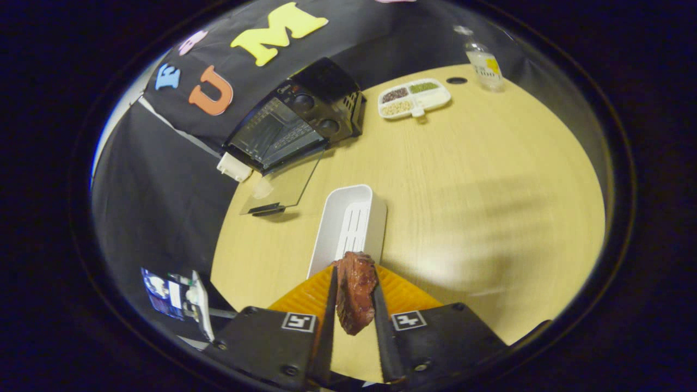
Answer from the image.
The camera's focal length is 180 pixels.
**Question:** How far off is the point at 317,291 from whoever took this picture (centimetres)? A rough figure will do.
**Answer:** approx. 10 cm

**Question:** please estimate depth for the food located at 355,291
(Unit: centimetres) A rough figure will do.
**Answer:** approx. 10 cm

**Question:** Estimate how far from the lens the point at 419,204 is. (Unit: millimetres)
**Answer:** approx. 213 mm

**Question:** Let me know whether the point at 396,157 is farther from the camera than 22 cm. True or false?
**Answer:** true

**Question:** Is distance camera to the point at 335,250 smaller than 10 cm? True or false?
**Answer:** false

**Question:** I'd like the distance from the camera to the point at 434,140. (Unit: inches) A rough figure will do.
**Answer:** approx. 10 in

